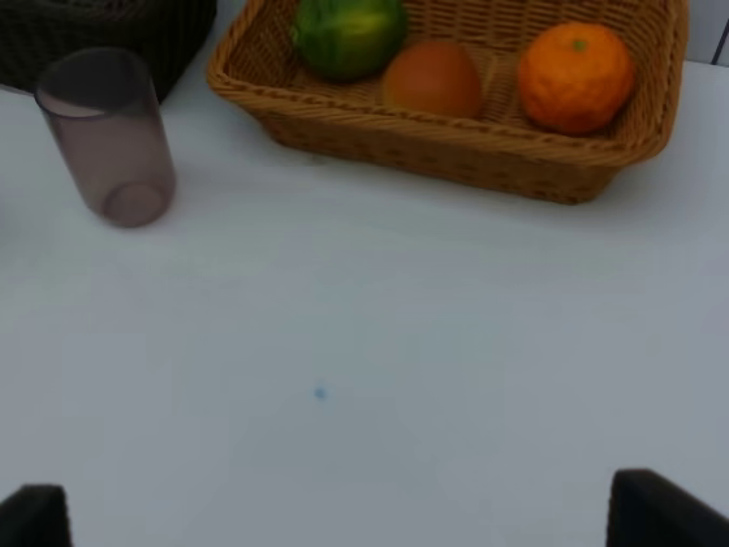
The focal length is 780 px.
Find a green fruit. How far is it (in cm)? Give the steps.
Position in the image: (345, 39)
Edge pixels: (293, 41), (404, 41)
Span in pixels = 404 − 293 = 111 px
Real span ≈ 8.2 cm
Distance = focal length × real span / span in pixels = 780 × 8.2 / 111 = 57.6 cm
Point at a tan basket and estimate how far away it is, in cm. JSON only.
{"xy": [499, 150], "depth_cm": 47.8}
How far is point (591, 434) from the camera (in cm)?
42.5
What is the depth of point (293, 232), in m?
0.534
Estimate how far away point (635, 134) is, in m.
0.490
